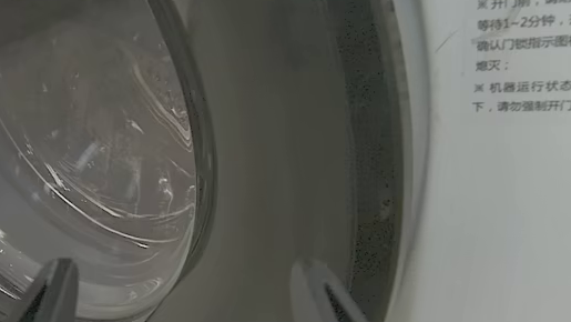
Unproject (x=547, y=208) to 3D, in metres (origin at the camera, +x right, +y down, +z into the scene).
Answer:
(0.091, 0.017, 0.217)

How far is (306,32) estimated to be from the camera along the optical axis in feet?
0.62

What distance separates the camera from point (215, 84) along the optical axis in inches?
8.06

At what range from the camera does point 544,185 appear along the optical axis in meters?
0.21

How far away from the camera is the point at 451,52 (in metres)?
0.21

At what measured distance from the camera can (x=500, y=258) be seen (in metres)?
0.23

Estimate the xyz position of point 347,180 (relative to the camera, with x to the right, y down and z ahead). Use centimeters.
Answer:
(2.1, 0.7, 20.8)

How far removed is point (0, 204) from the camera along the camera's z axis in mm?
398

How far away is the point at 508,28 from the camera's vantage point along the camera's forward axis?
19.7cm

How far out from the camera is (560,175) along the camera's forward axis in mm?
210

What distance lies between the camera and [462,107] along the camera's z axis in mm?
214

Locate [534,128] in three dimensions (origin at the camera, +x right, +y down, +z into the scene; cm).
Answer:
(8.2, -1.1, 20.7)
